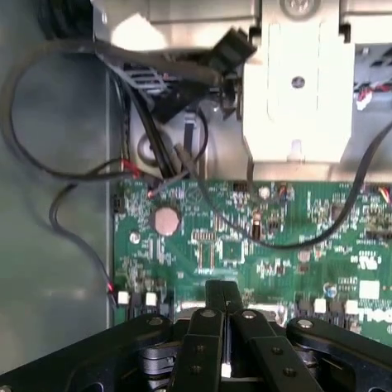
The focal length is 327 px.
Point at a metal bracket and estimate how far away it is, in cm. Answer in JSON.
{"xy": [300, 91], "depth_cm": 14.8}
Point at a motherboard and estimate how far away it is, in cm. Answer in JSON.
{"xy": [304, 237], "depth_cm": 23.3}
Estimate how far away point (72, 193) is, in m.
0.188
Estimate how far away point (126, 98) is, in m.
0.252
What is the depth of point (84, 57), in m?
0.205
